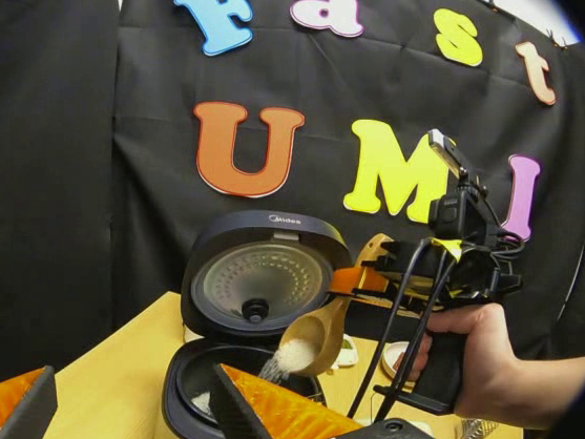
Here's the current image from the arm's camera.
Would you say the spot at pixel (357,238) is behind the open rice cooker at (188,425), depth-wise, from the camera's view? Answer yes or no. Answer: Yes.
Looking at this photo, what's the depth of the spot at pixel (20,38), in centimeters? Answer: 51.3 centimeters.
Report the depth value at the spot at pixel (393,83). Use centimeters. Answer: 90.5 centimeters.
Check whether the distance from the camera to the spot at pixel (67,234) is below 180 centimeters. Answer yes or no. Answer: Yes.
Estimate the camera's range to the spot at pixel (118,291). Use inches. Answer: 38.9 inches.
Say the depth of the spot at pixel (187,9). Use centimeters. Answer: 85.2 centimeters.
